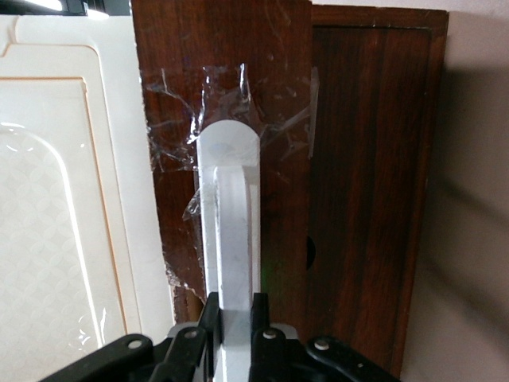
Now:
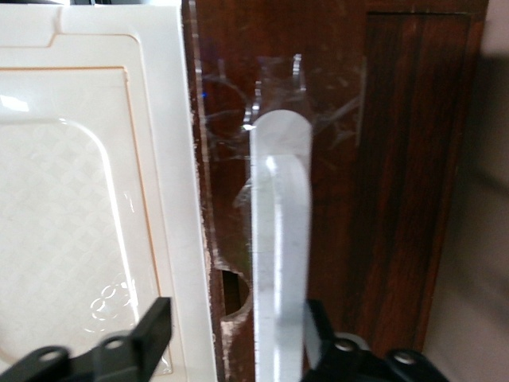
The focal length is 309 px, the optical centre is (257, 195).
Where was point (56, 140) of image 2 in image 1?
[10, 151]
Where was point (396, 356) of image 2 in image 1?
on the gripper
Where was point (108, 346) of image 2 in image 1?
on the gripper
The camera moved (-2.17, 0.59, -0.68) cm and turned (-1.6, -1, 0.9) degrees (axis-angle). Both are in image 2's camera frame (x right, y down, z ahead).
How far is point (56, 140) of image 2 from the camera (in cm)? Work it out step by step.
Match in image 1: (10, 151)
Lens distortion: small
With the camera's turn undone = (10, 151) rotated by (1.6, 1, -0.9) degrees = (17, 147)
Disparity in x = 17 - 56 = -39 px
Pixels from centre = 17 - 257 = -240 px
Depth = (focal length * move right - pixels from centre * move ahead) / disparity = (309 * (-2.17) - (-240) * (-0.68)) / (-39) = (-670.53 - 163.2) / (-39) = -833.73 / (-39) = 21.4 cm
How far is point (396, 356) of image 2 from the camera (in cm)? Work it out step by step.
Match in image 1: it moves with the camera, so can't triangulate
Estimated depth: about 10.2 cm
